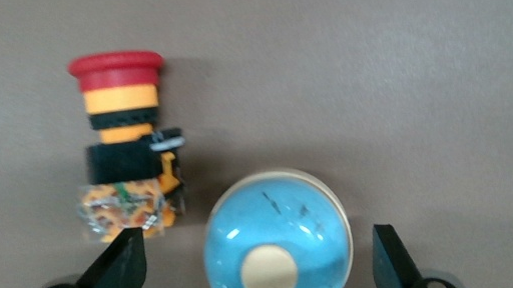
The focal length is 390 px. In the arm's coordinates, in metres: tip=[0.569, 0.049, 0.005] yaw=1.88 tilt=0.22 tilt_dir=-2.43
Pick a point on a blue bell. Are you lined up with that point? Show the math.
Blue bell: at (278, 254)
Spot straight below the gripper: (258, 233)
Error right in the image ≈ 0.011 m
Error up in the image ≈ -0.002 m
Image right, in the arm's axes = (cos(yaw), sin(yaw)) = (cos(1.88), sin(1.88)) = (-0.304, 0.953)
Image up, in the arm's axes = (-sin(yaw), cos(yaw)) = (-0.953, -0.304)
Move = error right × image right + error up × image up = 0.011 × (-0.304, 0.953) + (-0.002) × (-0.953, -0.304) = (-0.001, 0.011) m
Goal = tip + move = (0.569, 0.049) + (-0.001, 0.011) = (0.568, 0.060) m
Length of the move = √((-0.001)² + 0.011²) = 0.011 m
Lined up (within 0.02 m)? 0.011 < 0.02, so yes
